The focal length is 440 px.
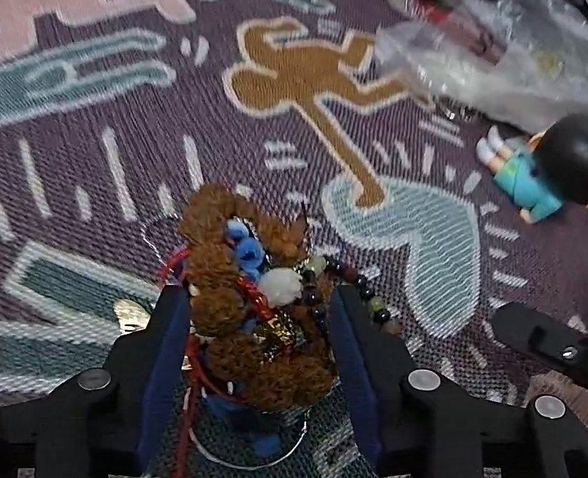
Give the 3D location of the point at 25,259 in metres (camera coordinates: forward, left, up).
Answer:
(0.170, 0.120, -0.013)

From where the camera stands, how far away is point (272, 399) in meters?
0.15

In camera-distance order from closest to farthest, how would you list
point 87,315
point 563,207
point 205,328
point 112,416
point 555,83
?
point 112,416
point 205,328
point 87,315
point 555,83
point 563,207

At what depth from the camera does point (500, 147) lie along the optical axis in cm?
32.1

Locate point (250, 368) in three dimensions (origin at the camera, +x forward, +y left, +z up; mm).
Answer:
(148, 14, -45)

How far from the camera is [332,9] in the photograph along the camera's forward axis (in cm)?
38.2

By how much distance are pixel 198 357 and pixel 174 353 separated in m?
0.06

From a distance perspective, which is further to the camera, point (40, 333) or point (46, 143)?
point (46, 143)

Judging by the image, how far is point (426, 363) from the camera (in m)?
0.21

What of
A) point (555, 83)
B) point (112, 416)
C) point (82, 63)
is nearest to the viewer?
point (112, 416)

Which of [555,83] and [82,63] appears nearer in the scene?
[82,63]

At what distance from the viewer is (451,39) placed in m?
0.35

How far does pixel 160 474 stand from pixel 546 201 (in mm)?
294

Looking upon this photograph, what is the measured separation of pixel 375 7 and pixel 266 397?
1.367 feet

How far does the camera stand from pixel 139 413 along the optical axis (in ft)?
0.25

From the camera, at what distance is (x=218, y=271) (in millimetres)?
154

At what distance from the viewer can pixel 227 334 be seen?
14.9 centimetres

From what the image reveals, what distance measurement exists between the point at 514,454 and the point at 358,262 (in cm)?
16.2

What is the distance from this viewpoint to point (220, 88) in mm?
268

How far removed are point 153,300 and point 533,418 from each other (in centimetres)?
15.6

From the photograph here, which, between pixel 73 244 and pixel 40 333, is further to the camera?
pixel 73 244

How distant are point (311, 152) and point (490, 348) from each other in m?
0.16

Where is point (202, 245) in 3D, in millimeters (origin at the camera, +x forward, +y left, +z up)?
(159, 34, -3)
